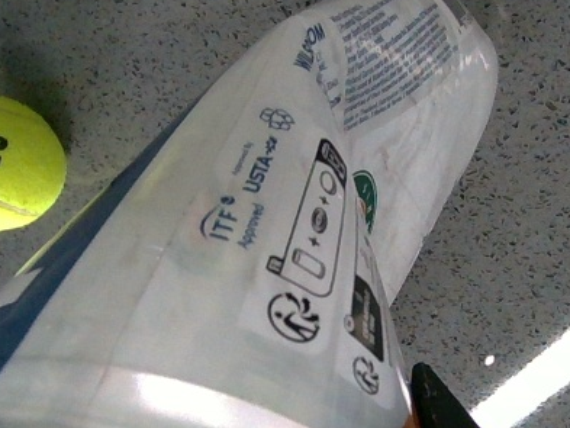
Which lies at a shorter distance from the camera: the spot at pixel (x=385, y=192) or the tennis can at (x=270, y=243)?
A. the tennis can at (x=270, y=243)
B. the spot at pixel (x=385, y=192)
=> A
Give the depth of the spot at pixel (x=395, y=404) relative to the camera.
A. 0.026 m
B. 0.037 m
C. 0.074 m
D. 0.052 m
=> C
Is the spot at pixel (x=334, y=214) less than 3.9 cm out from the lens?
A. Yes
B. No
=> B
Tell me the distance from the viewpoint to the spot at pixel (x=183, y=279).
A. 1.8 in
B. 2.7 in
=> B
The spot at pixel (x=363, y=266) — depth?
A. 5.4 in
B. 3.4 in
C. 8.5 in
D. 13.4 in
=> B
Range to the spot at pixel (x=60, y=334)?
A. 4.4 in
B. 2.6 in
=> B
